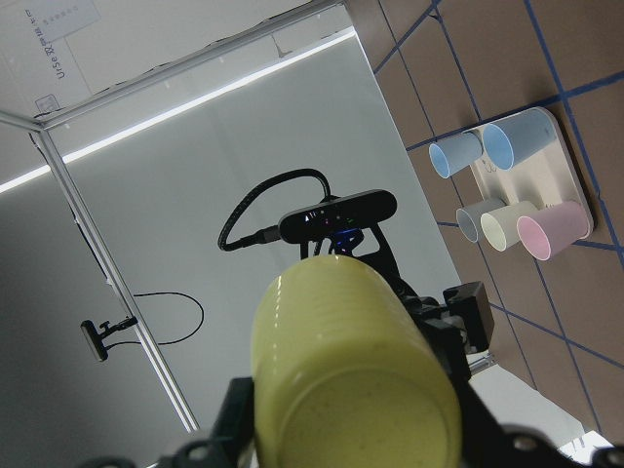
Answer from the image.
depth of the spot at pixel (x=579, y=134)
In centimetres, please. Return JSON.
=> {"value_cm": 63.6}
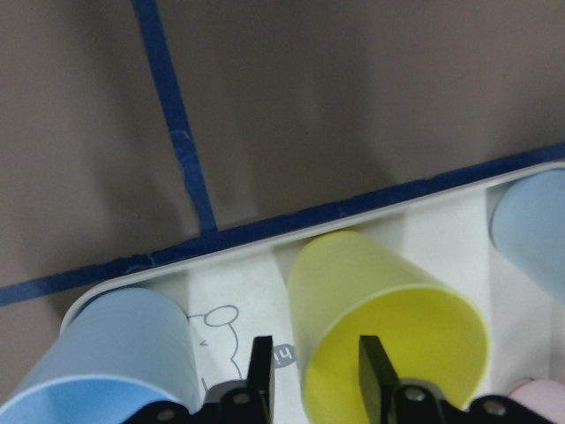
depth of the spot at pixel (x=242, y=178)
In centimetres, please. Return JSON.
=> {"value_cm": 20.8}
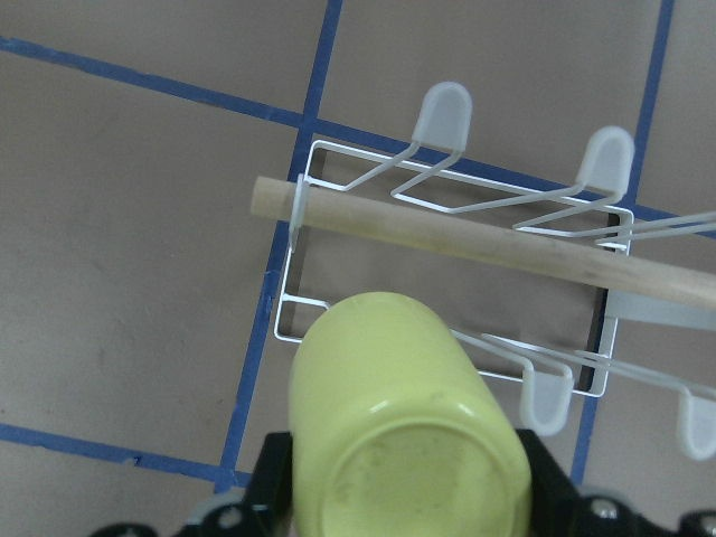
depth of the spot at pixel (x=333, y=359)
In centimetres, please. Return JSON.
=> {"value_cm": 15.5}
